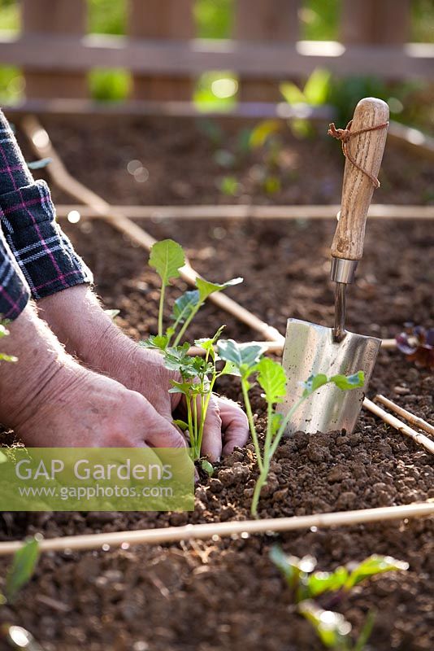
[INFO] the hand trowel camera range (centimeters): 100.9
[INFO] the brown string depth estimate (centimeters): 98.4
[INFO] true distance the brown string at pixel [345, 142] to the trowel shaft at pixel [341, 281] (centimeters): 11.0
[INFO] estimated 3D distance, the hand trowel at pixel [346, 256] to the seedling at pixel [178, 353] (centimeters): 15.8
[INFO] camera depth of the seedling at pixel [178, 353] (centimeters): 95.6
